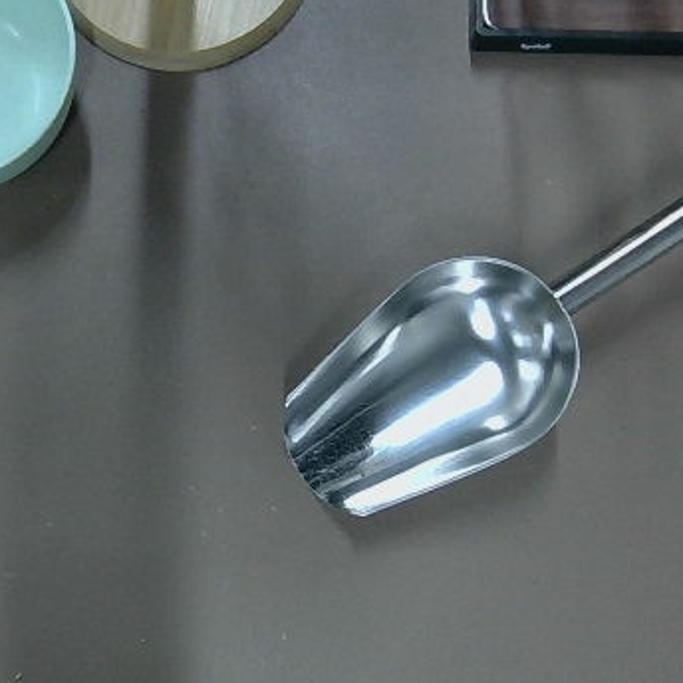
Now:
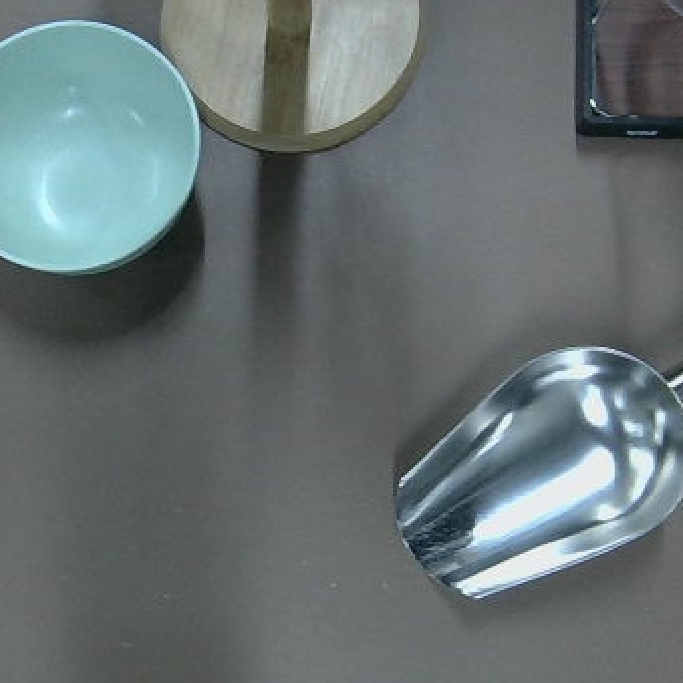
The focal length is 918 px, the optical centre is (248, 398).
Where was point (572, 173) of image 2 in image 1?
[467, 88]
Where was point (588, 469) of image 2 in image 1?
[476, 383]
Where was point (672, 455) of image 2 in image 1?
[558, 366]
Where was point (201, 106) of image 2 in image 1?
[84, 21]
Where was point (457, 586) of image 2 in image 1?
[345, 505]
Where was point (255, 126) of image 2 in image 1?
[141, 43]
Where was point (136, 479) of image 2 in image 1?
[20, 405]
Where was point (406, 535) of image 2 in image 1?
[293, 455]
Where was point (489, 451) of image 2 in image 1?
[376, 367]
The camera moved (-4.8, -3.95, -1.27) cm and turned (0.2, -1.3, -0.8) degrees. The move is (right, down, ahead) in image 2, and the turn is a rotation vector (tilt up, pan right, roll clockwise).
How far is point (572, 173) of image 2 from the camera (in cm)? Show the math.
Same point in image 1: (467, 88)
Lens distortion: small
Without the rotation = (467, 88) rotated by (-0.2, 1.3, 0.8) degrees = (493, 93)
Shift in y = 93 - 173 = -80 px
Pixels from centre = 93 - 398 = -305 px
Depth = (focal length × move down - pixels from centre × move ahead) / shift = (918 × (-3.95) - (-305) × (-1.27)) / (-80) = (-3626.1 - 387.35) / (-80) = -4013.45 / (-80) = 50.2 cm
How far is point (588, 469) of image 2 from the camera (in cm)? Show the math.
Same point in image 1: (476, 383)
Lens distortion: small
Without the rotation = (476, 383) rotated by (-0.2, 1.3, 0.8) degrees = (498, 389)
Shift in x = 498 - 588 = -90 px
Pixels from centre = 498 - 248 = 250 px
Depth = (focal length × move right - pixels from centre × move ahead) / shift = (918 × (-4.8) - 250 × (-1.27)) / (-90) = (-4406.4 - (-317.5)) / (-90) = -4088.9 / (-90) = 45.4 cm
